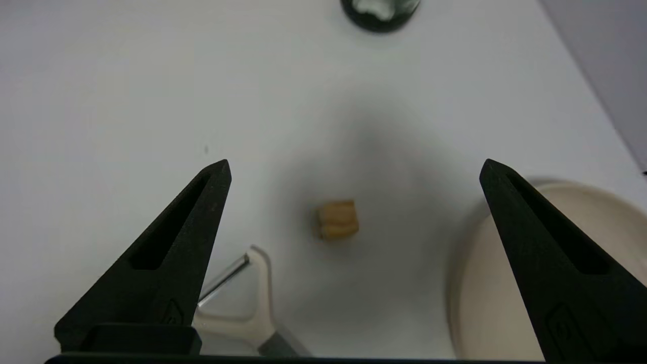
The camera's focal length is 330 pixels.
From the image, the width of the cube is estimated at 3.3 cm.
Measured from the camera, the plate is 28.3 cm away.
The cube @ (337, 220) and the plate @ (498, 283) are 15.4 cm apart.
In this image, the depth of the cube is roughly 25.6 cm.
